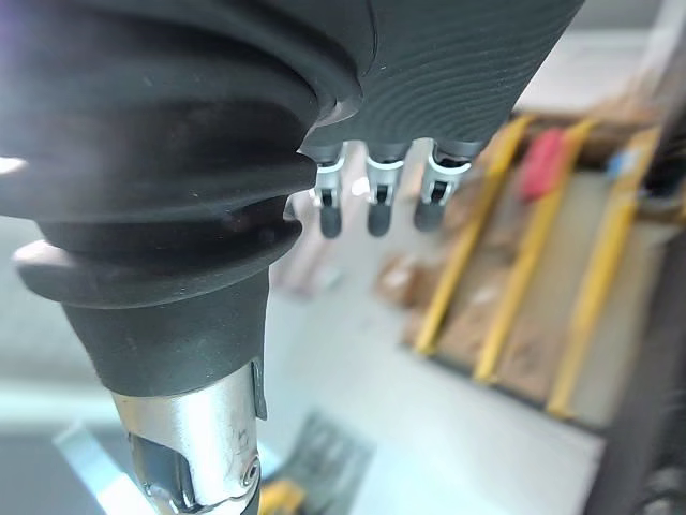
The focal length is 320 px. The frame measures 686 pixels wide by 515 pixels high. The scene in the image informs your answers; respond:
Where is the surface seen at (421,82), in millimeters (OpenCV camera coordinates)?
(19, -41, 70)

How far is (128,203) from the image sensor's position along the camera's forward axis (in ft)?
0.14

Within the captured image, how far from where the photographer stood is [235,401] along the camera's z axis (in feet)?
0.28

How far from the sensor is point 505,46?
0.203 ft

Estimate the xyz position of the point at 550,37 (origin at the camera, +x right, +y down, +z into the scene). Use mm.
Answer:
(42, -46, 63)

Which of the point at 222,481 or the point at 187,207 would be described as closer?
the point at 187,207

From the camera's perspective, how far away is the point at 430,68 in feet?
0.21

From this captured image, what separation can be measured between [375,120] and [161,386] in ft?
0.27

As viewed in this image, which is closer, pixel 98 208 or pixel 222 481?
pixel 98 208

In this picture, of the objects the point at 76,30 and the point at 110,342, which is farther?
the point at 110,342

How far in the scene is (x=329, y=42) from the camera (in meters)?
0.05

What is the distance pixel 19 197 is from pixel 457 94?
0.08 meters

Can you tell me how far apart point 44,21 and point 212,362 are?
63 mm

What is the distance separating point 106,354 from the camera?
6.9cm

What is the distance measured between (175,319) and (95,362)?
2.5 cm

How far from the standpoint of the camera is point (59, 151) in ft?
0.14

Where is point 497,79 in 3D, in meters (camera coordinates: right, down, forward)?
(0.036, -0.042, 0.072)

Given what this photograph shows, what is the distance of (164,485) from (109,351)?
0.145 ft

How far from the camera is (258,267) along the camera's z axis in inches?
2.43

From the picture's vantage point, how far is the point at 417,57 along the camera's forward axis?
0.06 metres

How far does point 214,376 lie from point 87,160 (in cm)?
5.3
